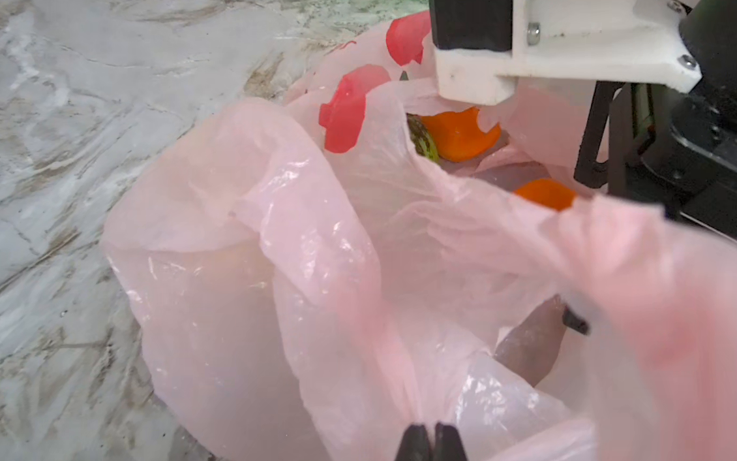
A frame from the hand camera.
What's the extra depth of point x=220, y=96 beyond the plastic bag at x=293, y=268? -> 24.3 cm.
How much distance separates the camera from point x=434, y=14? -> 14.7 cm.
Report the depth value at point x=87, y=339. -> 28.3 cm.
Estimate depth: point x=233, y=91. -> 38.6 cm.
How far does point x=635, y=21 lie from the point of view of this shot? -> 13.1 cm.
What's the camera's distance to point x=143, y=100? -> 38.4 cm.
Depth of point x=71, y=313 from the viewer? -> 29.2 cm.
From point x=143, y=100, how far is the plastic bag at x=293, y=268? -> 31.0 cm.
